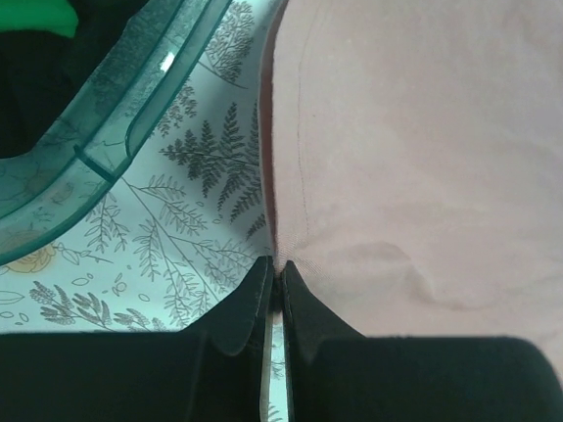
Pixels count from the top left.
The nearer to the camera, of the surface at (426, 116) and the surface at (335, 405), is the surface at (335, 405).
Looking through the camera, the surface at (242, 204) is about 26.0 centimeters away.
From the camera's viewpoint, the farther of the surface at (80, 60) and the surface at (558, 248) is the surface at (558, 248).
